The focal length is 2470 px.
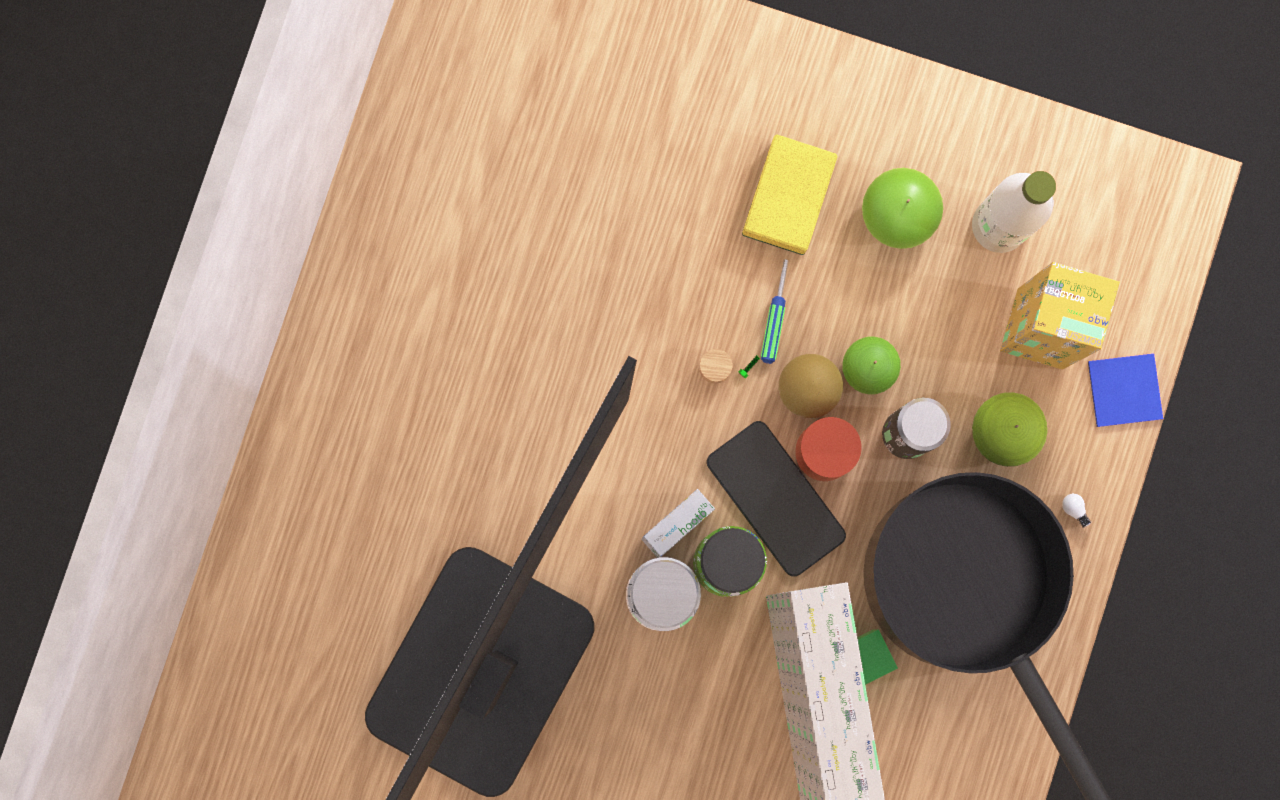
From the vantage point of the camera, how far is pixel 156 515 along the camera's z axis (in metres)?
2.228

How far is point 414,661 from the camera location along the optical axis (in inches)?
100.06

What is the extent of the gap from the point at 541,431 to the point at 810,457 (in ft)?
0.934

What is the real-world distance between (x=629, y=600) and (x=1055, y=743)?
443 millimetres

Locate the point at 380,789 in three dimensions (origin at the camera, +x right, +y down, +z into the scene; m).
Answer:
(-0.267, 0.400, 2.539)

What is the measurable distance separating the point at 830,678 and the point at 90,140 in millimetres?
1634

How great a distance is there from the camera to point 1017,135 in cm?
261.6

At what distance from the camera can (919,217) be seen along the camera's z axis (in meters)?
2.531

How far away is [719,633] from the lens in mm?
2561

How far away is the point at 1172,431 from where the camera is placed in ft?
11.301

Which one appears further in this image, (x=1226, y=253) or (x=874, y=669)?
(x=1226, y=253)

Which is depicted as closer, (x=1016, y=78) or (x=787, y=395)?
(x=787, y=395)

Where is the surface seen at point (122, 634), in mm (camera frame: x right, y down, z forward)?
(-472, 214, 2254)

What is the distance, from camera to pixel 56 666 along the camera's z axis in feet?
6.624

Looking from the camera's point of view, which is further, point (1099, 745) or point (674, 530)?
point (1099, 745)

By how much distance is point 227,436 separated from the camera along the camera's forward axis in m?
2.469

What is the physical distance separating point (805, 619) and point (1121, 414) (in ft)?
1.678
